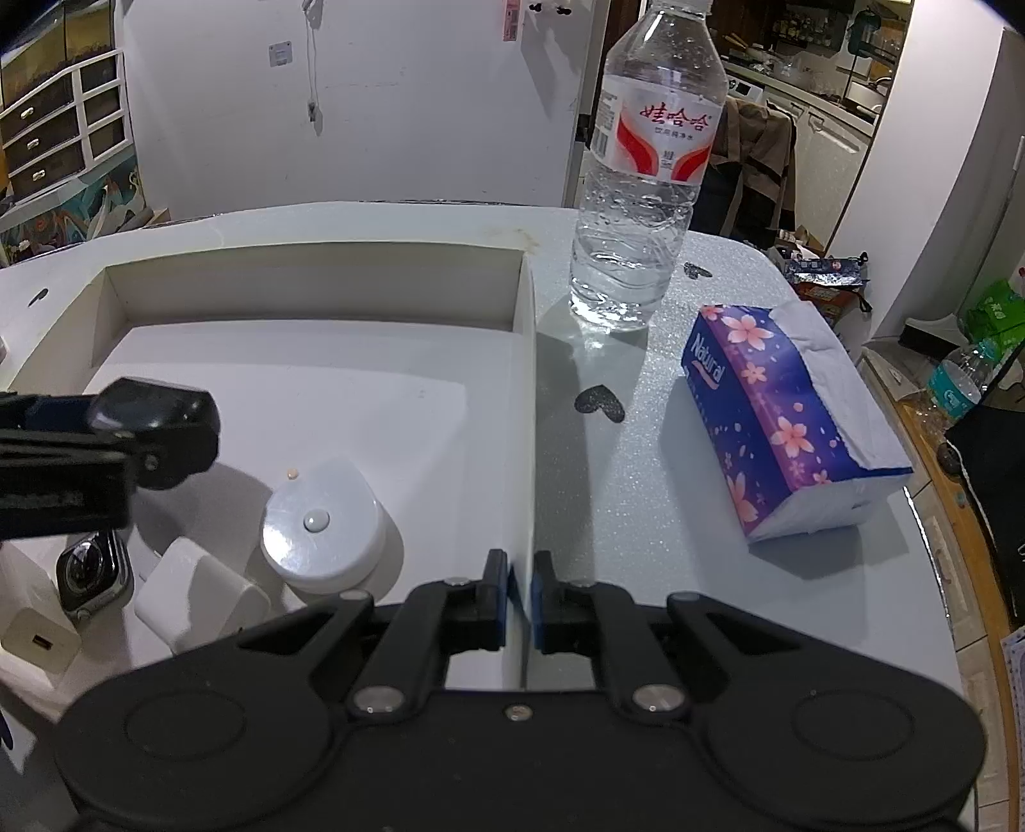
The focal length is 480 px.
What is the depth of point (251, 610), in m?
0.146
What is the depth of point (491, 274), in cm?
25.9
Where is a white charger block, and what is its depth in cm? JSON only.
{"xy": [193, 592], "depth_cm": 13.5}
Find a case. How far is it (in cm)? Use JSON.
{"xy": [157, 429], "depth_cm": 13.4}
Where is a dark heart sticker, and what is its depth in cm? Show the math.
Position in the image: (598, 400)
Opposite edges: (577, 394), (624, 408)
Apparent span = sqrt((624 - 577)^2 + (408 - 394)^2) = 49 px
Actual span: about 2.6 cm
Depth = focal length * actual span / apparent span = 480 * 2.6 / 49 = 25.5 cm
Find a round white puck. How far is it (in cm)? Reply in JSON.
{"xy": [324, 522], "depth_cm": 17.2}
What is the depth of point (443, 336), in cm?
27.2
